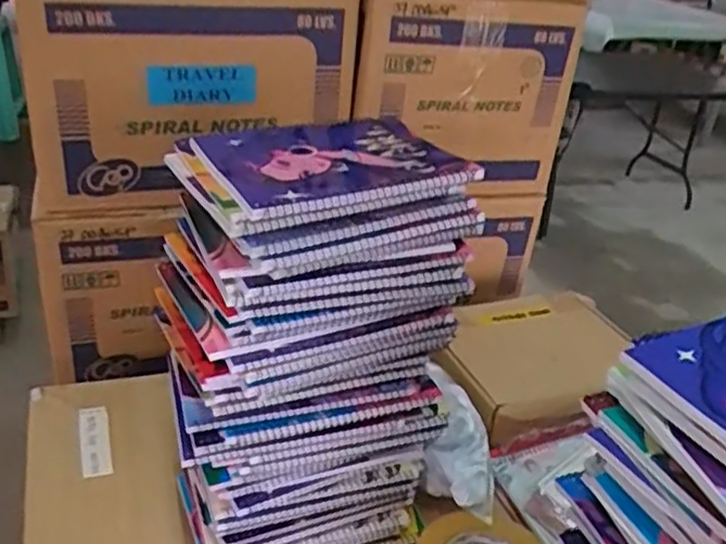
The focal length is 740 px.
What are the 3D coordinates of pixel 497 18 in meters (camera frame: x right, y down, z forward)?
(0.202, -0.380, 1.112)

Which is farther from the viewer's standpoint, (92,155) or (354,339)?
(92,155)

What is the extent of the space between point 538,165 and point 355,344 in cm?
76.9

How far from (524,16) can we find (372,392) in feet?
2.383

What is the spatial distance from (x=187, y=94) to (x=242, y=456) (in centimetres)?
59.4

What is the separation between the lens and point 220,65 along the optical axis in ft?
3.468

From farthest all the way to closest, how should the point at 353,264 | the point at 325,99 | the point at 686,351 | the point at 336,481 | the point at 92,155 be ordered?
the point at 325,99
the point at 92,155
the point at 336,481
the point at 353,264
the point at 686,351

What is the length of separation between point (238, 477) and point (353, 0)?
0.717m

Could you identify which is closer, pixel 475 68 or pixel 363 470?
pixel 363 470

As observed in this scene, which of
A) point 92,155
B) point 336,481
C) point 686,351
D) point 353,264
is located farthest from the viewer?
point 92,155

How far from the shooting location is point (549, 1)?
1145 mm

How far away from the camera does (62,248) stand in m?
1.047

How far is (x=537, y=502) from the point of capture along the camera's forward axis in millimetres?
789

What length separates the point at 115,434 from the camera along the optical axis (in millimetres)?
953

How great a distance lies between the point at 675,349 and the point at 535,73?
83.5 cm

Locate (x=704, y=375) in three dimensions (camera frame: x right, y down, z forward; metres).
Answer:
(0.191, 0.058, 0.414)

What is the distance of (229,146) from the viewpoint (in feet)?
2.098

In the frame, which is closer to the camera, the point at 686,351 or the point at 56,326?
the point at 686,351

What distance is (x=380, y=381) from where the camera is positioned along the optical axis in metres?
0.679

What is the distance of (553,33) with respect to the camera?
3.797 feet

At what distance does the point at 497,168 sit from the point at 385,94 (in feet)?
0.811

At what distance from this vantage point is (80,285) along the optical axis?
1.086 m

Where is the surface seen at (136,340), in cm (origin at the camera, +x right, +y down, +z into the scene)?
(-35.3, 10.7, 115.4)
